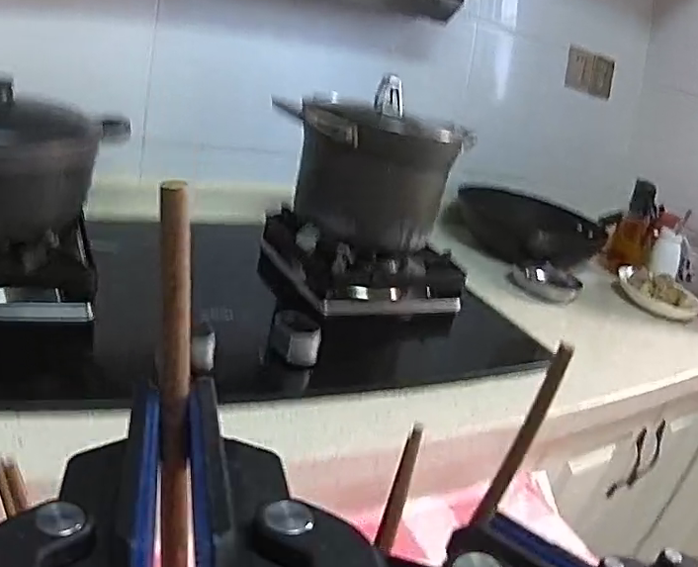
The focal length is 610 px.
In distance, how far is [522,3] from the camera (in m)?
1.128

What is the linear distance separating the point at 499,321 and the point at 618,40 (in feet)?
3.042

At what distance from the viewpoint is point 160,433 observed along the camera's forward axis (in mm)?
108

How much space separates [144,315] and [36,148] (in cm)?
20.6

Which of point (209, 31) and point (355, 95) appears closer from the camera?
point (209, 31)

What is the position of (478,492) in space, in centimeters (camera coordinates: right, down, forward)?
(14.7, 21.8, 61.9)

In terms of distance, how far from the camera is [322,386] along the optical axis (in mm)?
560

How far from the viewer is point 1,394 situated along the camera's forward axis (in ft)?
1.386

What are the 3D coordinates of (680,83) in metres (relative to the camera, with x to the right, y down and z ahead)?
(0.858, -0.456, 1.300)

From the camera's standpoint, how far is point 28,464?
14.55 inches

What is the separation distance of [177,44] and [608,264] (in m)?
0.901

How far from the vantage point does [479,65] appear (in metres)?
1.134

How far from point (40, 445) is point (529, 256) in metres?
0.840

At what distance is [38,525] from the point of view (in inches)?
2.76

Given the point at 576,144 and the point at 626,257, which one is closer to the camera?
the point at 626,257

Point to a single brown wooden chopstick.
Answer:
(175, 491)

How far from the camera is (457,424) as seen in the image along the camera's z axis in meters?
0.560

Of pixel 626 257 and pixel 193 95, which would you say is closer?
pixel 193 95
